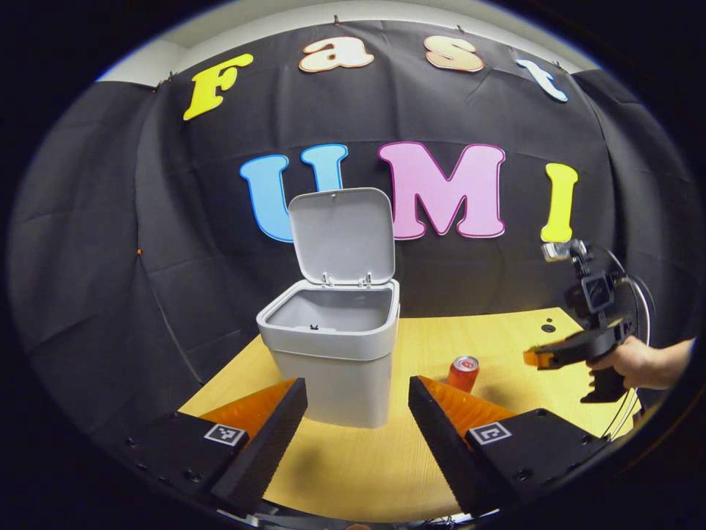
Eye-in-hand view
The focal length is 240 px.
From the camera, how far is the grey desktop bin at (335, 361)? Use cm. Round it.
roughly 29 cm
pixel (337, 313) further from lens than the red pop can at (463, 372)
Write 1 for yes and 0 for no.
1
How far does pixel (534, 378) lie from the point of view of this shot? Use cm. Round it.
roughly 40 cm
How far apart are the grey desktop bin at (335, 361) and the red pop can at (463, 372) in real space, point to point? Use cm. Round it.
roughly 27 cm
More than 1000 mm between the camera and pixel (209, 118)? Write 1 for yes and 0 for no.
0
